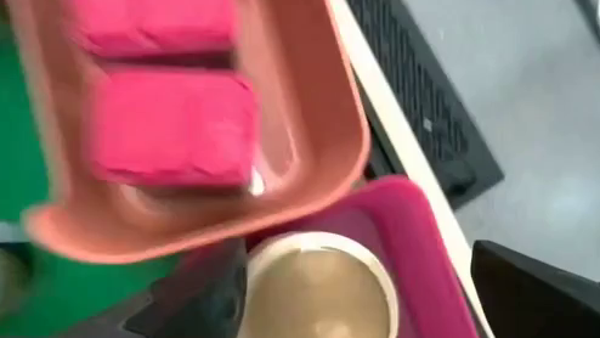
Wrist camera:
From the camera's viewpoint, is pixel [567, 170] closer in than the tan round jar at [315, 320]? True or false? false
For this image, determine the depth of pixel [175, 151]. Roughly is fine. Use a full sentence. The range from the camera to pixel [175, 151] is 161 mm.
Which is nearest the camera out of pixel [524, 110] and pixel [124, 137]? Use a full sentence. Between pixel [524, 110] and pixel [124, 137], the one that comes first in depth is pixel [124, 137].
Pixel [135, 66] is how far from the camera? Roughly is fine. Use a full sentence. Measured from the camera, pixel [135, 66] is 174 mm away.
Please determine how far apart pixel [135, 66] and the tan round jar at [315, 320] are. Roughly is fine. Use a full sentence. A straight line from pixel [135, 66] to the tan round jar at [315, 320] would be 128 mm long.
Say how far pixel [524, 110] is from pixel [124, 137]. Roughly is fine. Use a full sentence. From pixel [524, 110] to pixel [124, 137] it is 1317 mm.
